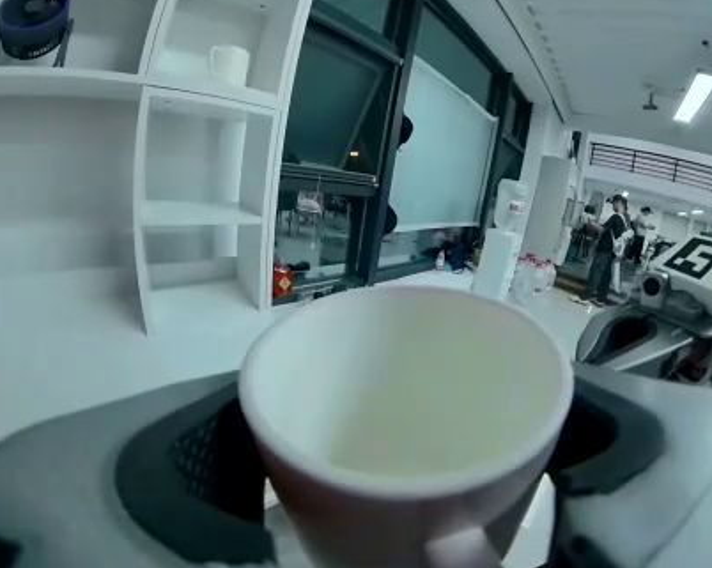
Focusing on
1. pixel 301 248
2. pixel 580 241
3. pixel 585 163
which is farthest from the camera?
pixel 585 163

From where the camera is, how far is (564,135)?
3284 mm

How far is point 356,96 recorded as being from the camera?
1.34m

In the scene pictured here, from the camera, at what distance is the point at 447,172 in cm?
212.4

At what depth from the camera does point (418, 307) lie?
0.343 feet

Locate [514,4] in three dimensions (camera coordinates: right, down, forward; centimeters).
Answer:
(120.5, -219.1, 117.5)

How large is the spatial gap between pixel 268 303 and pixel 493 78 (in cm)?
317.4

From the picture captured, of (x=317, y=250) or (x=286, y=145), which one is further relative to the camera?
(x=317, y=250)

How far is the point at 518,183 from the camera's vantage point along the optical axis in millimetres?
1978

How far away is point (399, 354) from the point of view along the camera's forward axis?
104 mm

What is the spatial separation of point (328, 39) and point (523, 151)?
3.13 metres

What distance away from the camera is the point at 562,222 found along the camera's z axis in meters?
2.84

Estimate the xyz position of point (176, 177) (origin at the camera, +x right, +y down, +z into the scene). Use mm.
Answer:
(-549, -297, 697)

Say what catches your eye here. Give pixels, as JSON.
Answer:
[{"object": "cup", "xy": [406, 409]}, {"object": "shelf", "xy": [52, 82]}]

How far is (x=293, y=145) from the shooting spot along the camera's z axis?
1259 mm

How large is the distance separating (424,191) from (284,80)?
1.72 metres

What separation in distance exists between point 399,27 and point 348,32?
1.714ft

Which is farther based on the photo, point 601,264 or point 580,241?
point 580,241
